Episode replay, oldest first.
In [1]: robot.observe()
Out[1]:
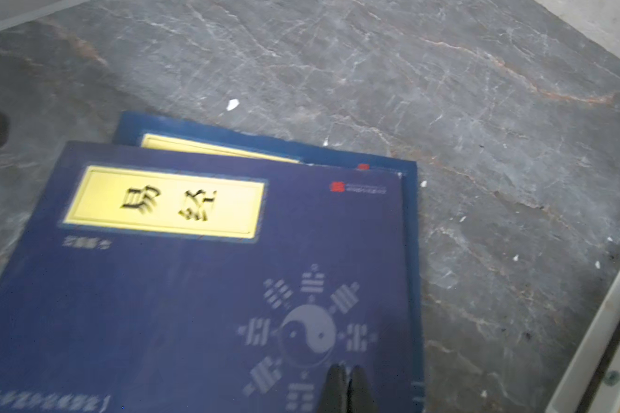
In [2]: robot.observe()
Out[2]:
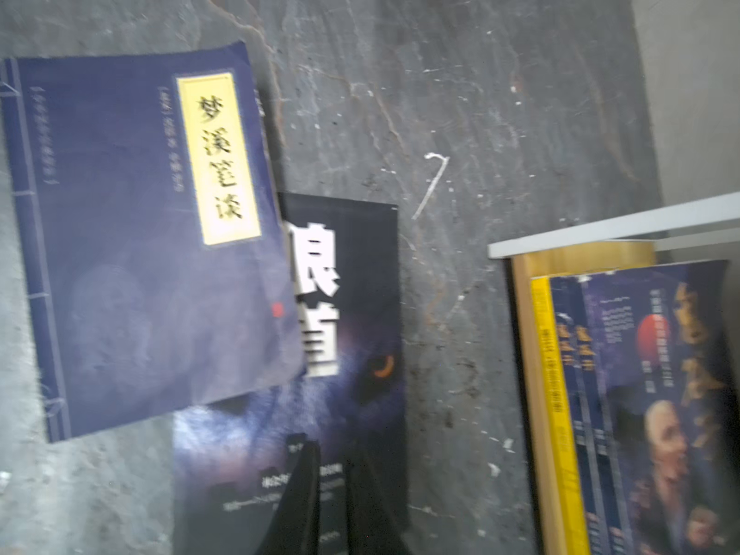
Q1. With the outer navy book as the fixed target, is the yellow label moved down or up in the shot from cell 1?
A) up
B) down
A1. B

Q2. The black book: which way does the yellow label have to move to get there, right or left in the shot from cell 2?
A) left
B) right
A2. B

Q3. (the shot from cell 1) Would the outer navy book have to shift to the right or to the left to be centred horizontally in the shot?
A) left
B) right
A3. B

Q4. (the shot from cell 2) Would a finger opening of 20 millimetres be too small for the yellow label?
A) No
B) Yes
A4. B

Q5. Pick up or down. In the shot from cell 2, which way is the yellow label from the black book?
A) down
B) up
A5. B

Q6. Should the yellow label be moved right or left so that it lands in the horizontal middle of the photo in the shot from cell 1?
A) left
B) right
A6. B

